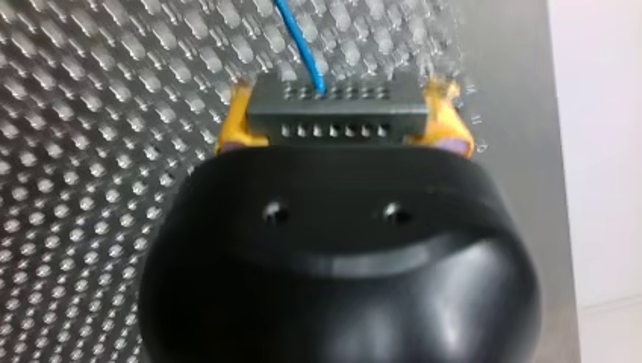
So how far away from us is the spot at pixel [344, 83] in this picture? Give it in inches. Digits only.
6.0
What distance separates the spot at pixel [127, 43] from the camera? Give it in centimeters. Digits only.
26.6
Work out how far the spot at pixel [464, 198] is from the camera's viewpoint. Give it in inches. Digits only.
3.7
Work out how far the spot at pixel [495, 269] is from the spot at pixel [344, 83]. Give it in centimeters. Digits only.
8.7
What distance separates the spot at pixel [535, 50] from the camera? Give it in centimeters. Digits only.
26.7
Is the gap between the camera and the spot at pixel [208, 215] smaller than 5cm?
no
